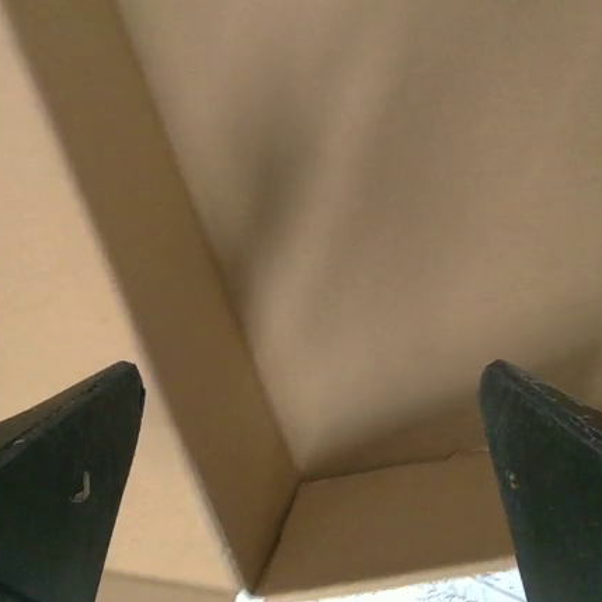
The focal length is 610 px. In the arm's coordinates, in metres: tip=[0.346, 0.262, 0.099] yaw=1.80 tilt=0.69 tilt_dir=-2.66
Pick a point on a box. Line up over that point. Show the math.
Box: at (313, 180)
Spot straight below the gripper: (354, 306)
Gap right in the image ≈ -0.015 m
Gap up in the image ≈ 0.045 m
Image right, in the arm's axes = (cos(yaw), sin(yaw)) = (cos(1.80), sin(1.80)) = (-0.227, 0.974)
Image up, in the arm's axes = (-sin(yaw), cos(yaw)) = (-0.974, -0.227)
Move = gap right * image right + gap up * image up = -0.015 * (-0.227, 0.974) + 0.045 * (-0.974, -0.227) = (-0.040, -0.025) m
New position = tip + move = (0.346, 0.262) + (-0.040, -0.025) = (0.306, 0.237) m
Length of the move = sqrt((-0.040)^2 + (-0.025)^2) = 0.047 m
Lined up to begin with (within 0.02 m)? 0.047 >= 0.02, so no
